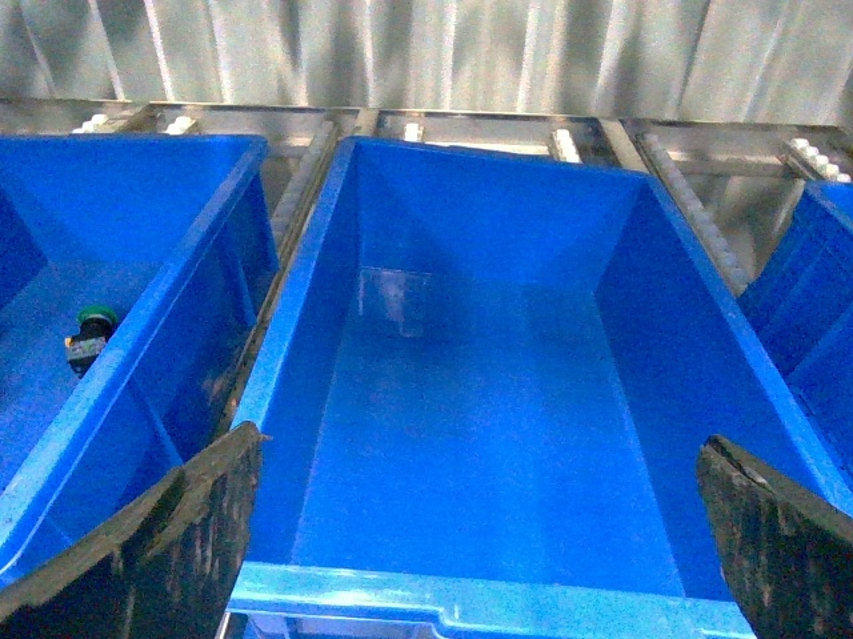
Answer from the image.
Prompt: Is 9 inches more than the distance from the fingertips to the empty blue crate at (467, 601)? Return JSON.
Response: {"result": true}

